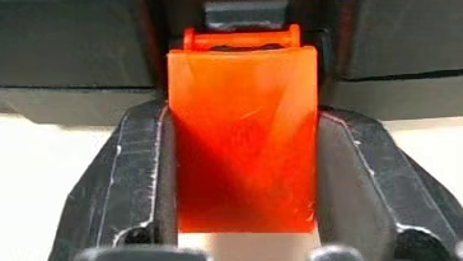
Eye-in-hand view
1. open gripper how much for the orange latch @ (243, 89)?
2.5 cm
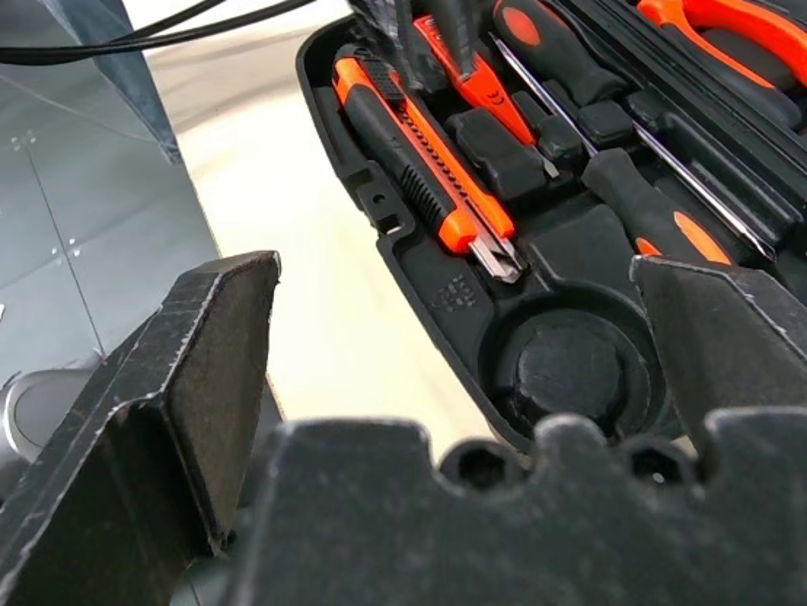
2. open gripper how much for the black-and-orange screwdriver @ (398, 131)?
2.6 cm
